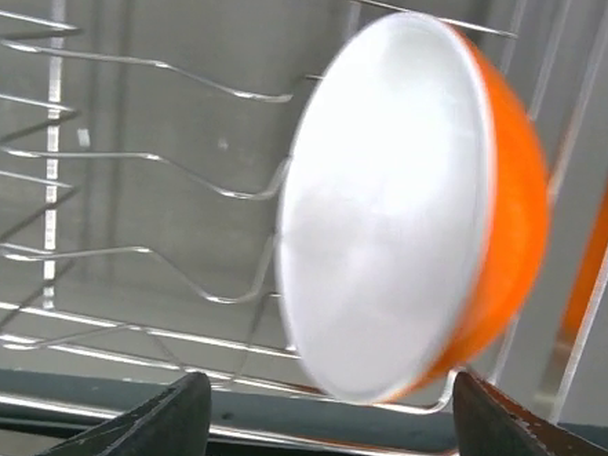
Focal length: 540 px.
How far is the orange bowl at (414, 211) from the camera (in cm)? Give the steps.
Real size: about 9.9 cm
Edge pixels: (412, 13), (412, 390)
Apparent size = 390 - 13 = 377 px
Depth = focal length * real size / apparent size = 540 * 9.9 / 377 = 14.2 cm
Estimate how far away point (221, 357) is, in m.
0.274
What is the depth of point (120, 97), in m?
0.235
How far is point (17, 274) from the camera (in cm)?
25.8
